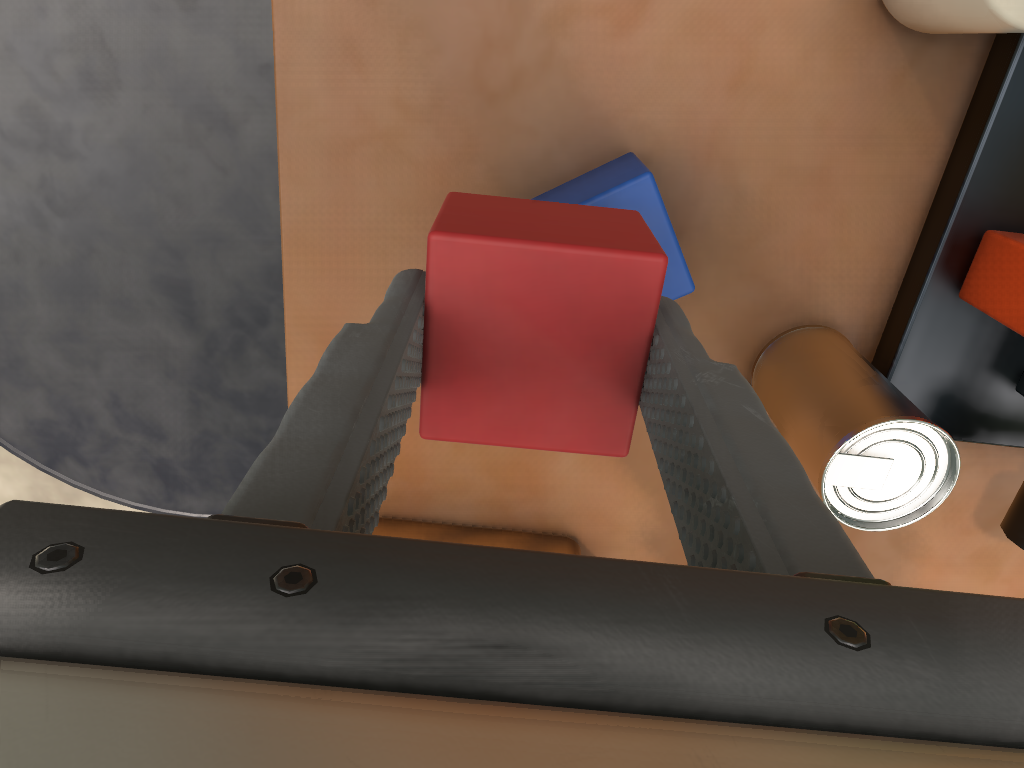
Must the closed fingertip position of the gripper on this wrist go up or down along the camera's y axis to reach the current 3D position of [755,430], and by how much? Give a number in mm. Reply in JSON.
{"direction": "down", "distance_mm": 28}

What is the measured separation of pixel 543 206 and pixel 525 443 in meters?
0.070

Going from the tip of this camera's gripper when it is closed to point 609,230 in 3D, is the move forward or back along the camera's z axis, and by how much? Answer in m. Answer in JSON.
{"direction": "back", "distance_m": 0.021}

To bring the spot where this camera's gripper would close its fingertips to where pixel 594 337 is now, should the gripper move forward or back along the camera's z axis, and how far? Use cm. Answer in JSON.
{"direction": "back", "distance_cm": 2.8}

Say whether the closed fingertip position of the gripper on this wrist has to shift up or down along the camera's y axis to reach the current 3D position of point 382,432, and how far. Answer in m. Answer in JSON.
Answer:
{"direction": "down", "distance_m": 0.028}

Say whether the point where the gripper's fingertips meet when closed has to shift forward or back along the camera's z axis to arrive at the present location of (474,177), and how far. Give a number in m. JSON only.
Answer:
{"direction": "forward", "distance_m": 0.088}

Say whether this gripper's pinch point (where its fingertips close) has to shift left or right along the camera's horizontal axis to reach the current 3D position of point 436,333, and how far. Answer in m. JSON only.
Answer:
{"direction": "left", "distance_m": 0.026}

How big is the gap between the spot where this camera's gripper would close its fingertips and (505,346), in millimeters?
29

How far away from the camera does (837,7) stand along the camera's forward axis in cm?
26.5

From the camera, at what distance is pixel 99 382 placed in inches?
23.85

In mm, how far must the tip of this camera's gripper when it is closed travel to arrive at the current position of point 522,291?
34

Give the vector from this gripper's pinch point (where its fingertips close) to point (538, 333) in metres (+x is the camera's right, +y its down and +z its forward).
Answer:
(0.000, 0.006, -0.028)

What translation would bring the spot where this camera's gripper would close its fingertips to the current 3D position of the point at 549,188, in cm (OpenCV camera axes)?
(1.0, -6.5, 9.0)

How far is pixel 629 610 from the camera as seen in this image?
7.3cm

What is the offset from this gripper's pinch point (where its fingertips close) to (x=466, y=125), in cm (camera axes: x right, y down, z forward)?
(-2.5, -8.8, 7.9)

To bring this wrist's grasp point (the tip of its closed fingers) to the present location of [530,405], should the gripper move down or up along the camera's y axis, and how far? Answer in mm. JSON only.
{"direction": "down", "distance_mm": 25}

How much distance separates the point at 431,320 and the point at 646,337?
0.183ft

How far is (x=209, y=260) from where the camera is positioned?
55.4 cm

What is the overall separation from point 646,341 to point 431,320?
0.056 metres

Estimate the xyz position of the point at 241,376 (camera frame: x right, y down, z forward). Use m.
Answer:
(-0.235, -0.007, 0.601)
